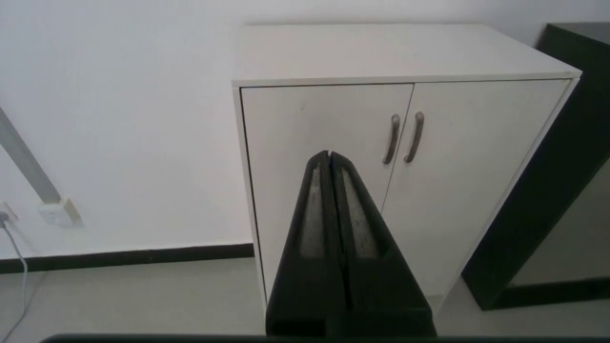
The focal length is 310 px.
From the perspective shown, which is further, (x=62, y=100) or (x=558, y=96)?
(x=62, y=100)

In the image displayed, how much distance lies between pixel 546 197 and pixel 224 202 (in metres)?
0.747

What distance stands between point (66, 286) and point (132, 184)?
0.426 metres

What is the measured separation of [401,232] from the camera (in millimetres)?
606

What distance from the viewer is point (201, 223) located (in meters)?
0.888

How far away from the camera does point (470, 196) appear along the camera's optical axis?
0.558 m

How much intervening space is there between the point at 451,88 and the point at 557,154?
371 millimetres

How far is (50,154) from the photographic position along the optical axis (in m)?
0.702

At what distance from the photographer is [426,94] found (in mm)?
416

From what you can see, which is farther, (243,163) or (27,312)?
(27,312)

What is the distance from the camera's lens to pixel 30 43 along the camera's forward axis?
22.06 inches

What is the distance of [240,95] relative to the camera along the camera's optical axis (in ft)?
1.240

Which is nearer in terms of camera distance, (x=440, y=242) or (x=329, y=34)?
(x=329, y=34)

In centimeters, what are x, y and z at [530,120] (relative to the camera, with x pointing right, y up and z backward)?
(34.2, 8.4, -46.4)

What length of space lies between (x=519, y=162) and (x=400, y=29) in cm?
31.0

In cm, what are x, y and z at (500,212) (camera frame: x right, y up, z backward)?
(49.0, -9.0, -76.5)

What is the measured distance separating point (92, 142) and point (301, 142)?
1.746ft

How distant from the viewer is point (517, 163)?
20.35 inches

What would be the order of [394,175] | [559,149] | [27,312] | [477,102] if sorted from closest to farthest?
[477,102] < [394,175] < [559,149] < [27,312]

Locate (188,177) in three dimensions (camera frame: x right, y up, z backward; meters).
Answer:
(-0.287, -0.003, -0.780)

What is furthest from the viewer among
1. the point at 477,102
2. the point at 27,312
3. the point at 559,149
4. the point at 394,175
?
the point at 27,312

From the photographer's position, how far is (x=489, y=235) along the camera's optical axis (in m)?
0.815

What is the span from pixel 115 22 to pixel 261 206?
1.384 ft
